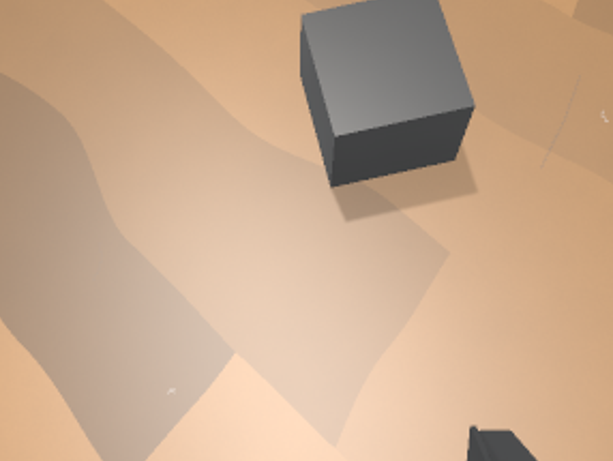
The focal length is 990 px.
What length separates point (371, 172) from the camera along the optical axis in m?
0.246

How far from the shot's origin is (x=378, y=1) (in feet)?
0.754

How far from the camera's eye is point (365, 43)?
0.226 m

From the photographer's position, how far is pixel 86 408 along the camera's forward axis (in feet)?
0.760

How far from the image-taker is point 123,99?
256 mm

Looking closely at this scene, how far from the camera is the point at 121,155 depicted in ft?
0.825

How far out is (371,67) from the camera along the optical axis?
22.4cm

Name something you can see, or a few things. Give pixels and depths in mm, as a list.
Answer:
- cube [384,86]: 223 mm

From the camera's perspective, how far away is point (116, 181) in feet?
0.818
